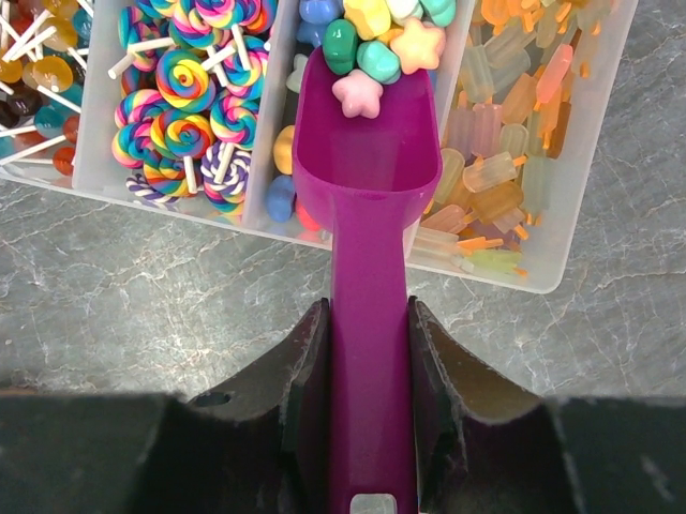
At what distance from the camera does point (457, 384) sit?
0.08 m

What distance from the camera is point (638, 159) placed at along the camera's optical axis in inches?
9.91

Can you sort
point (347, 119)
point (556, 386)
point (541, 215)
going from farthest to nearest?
point (556, 386)
point (541, 215)
point (347, 119)

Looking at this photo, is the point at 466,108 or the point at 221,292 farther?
the point at 221,292

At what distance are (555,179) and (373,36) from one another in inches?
4.30

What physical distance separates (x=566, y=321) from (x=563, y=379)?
37 millimetres

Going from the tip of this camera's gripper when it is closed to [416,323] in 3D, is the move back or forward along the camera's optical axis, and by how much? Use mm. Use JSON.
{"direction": "back", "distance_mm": 30}

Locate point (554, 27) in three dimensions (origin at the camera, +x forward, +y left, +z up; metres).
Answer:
(0.213, -0.101, 0.110)

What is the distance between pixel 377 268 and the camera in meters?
0.13

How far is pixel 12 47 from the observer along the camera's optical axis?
210 millimetres

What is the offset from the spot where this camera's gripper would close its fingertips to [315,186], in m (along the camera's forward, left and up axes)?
(0.007, 0.018, 0.041)

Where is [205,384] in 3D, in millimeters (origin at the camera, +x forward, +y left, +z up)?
(273, 79, -74)

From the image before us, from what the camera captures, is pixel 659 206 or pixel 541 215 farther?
pixel 659 206

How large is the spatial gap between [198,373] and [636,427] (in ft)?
0.88

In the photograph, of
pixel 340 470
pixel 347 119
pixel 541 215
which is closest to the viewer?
pixel 340 470

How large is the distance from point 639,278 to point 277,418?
27.3 cm

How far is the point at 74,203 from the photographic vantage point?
0.26 meters

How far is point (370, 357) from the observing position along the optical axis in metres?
0.12

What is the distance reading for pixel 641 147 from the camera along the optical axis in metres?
0.25

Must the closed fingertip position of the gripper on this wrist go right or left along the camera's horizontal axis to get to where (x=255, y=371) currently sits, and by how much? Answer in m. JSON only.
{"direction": "left", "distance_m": 0.026}

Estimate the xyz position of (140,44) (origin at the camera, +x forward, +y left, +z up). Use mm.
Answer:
(207, 87, 92)

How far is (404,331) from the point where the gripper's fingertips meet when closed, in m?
0.03

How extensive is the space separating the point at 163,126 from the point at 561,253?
7.56 inches

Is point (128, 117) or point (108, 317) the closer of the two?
point (128, 117)

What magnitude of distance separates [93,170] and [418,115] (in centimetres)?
14.2

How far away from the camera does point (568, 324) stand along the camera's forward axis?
0.877ft

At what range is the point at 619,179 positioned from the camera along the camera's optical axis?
254 millimetres
